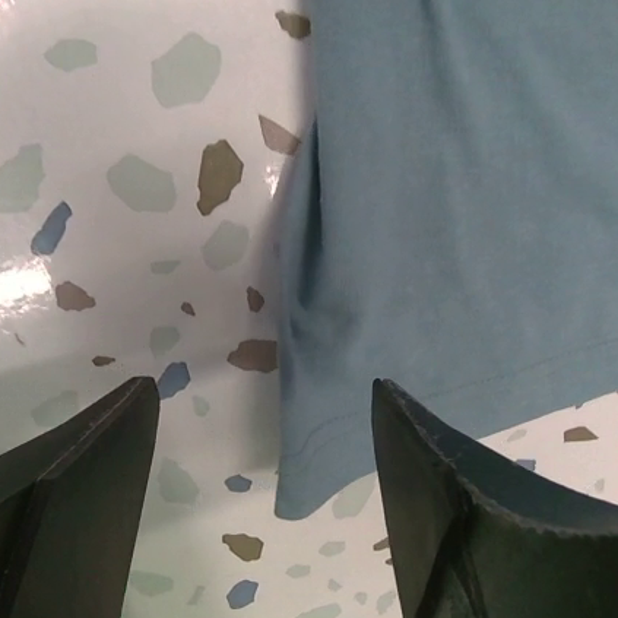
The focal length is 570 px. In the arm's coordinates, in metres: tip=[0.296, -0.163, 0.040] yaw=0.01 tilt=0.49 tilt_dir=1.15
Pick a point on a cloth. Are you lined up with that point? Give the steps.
Cloth: at (516, 234)
Going straight down, the gripper lands at: (244, 334)
Offset right in the image ≈ 0.091 m
Offset up in the image ≈ 0.027 m
Image right, in the arm's axes = (cos(yaw), sin(yaw)) = (cos(0.01), sin(0.01)) = (1.000, 0.010)
Image up, in the arm's axes = (-sin(yaw), cos(yaw)) = (-0.010, 1.000)
Move = offset right * image right + offset up * image up = 0.091 * (1.000, 0.010) + 0.027 * (-0.010, 1.000) = (0.091, 0.028) m
Target = tip + move = (0.296, -0.163) + (0.091, 0.028) = (0.387, -0.135) m
Distance to move = sqrt(0.091^2 + 0.028^2) = 0.095 m
Lined up (within 0.02 m)? 0.095 >= 0.02, so no
